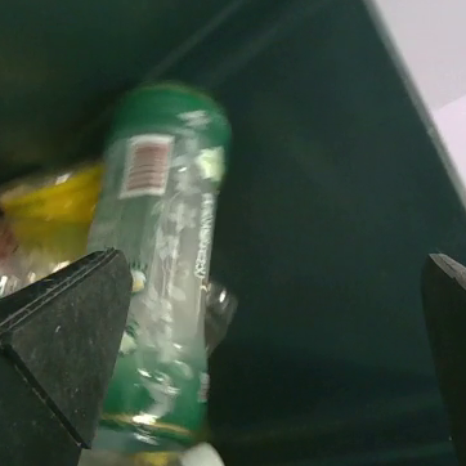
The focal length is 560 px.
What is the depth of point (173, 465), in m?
0.278
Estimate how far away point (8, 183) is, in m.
0.354
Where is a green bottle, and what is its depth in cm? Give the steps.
Position in the image: (167, 144)
Endpoints: (137, 433), (168, 83)
Span in pixels = √((168 − 137)² + (433 − 83)²) = 351 px
Physical span ≈ 16.8 cm
Depth = focal length × physical span / span in pixels = 560 × 16.8 / 351 = 26.8 cm
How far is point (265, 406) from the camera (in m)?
0.357
